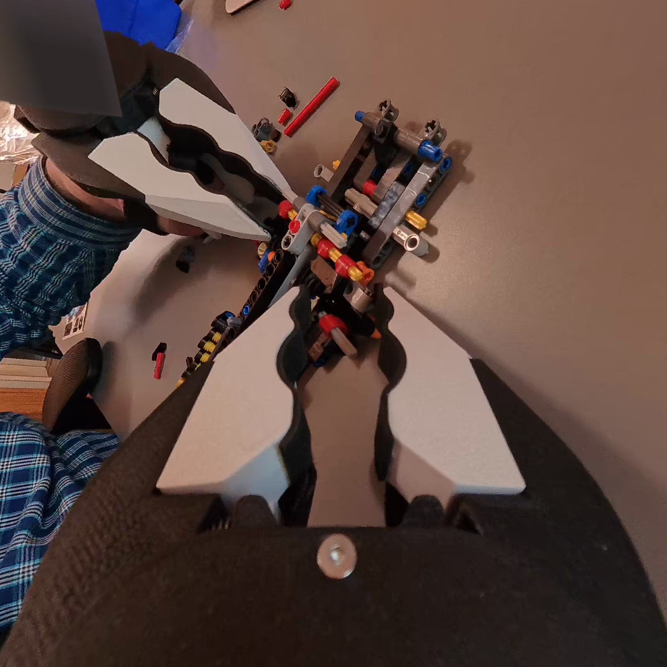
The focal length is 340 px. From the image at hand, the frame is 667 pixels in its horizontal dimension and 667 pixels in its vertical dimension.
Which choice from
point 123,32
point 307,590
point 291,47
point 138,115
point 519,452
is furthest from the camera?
point 123,32

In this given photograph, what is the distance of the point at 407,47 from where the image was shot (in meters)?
0.168

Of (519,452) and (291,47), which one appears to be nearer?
(519,452)

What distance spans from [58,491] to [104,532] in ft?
0.963

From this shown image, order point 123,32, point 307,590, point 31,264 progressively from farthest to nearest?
point 123,32, point 31,264, point 307,590

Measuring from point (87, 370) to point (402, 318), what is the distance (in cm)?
46.1

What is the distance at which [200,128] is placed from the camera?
178mm

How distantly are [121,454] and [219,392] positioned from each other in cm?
2.3

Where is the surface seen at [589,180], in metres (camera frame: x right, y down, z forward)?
(0.083, -0.049, 0.105)

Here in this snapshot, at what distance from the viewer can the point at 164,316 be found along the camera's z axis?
332 mm

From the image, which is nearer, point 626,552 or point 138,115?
point 626,552

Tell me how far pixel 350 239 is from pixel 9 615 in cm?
30.1

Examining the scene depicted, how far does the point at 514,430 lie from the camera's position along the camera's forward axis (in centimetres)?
7.3

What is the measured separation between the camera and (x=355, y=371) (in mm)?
158

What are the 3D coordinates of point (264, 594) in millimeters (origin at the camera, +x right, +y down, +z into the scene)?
(-9, 35, 47)

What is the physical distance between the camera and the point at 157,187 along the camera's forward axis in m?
0.171

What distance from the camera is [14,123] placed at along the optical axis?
1.562ft

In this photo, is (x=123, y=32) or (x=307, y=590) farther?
(x=123, y=32)

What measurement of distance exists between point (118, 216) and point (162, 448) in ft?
0.950

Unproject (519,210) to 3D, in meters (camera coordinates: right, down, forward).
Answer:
(0.068, -0.045, 0.118)

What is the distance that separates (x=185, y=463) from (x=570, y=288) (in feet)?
0.386

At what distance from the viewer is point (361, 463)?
0.148m

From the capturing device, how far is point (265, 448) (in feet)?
0.229
